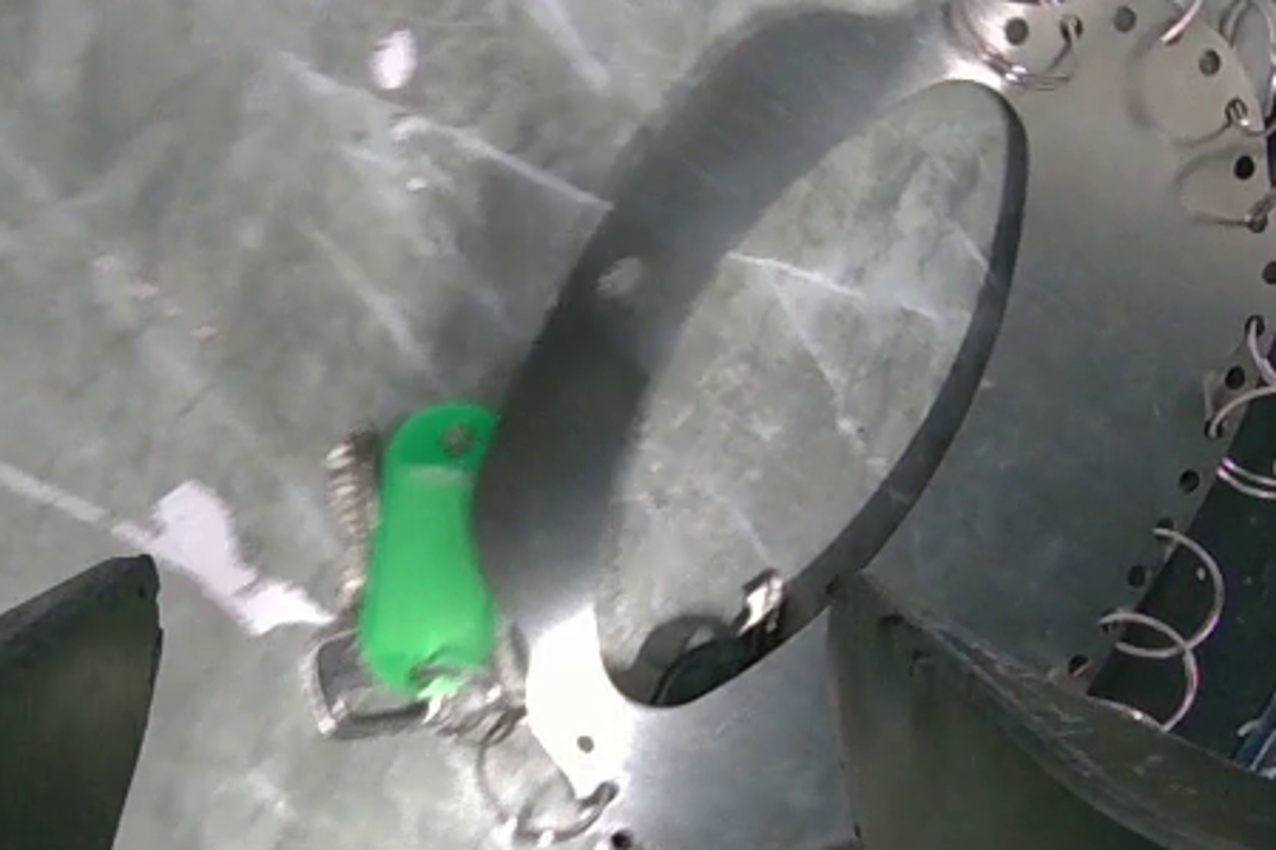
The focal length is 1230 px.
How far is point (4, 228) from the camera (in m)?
0.18
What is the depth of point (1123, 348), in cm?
21.4
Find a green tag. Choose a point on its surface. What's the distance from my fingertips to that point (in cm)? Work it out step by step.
Where the fingertips would meet: pixel (489, 590), depth ≈ 14.9 cm
Green tag: pixel (422, 609), depth ≈ 19.7 cm
Forward = object depth - fingertip depth = 19.7 - 14.9 = 4.8 cm
Right of the fingertips ≈ -1.3 cm
Down from the fingertips ≈ 0.9 cm
Straight-line distance = √(forward² + right² + down²) = √(4.8² + (-1.3)² + 0.9²) = 5.1 cm
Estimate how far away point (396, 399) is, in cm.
19.7
